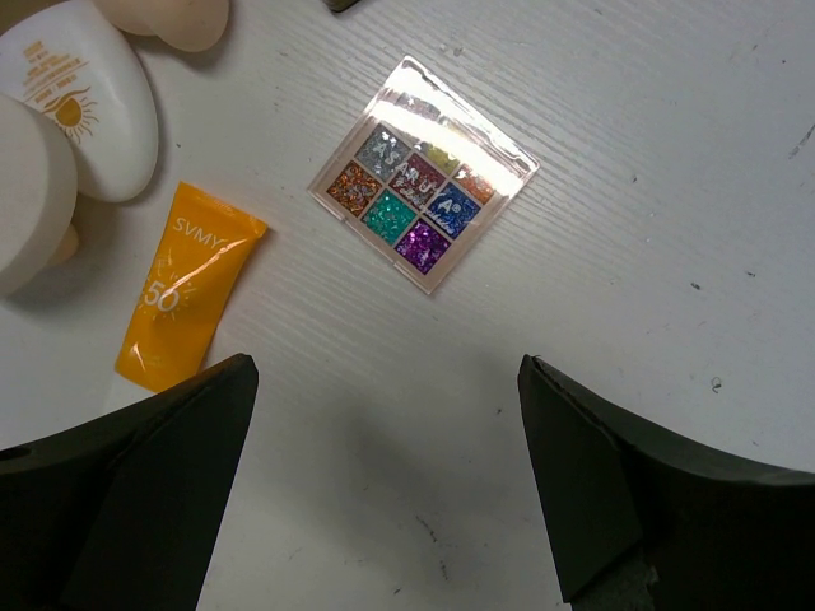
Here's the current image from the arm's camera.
Would moving the multicolour palette a bit to the left, as the camera sees it, bring it sideways closer to the white oval bottle near (69, 64)?
Answer:
Yes
Going sideways from the left border of the picture to the white oval bottle near (69, 64), would the path cross the multicolour palette's horizontal position?
Answer:
No
With image rows numbered from the top starting at zero, is the row number of the multicolour palette smaller than that of the white oval bottle near (69, 64)?
Answer:
No
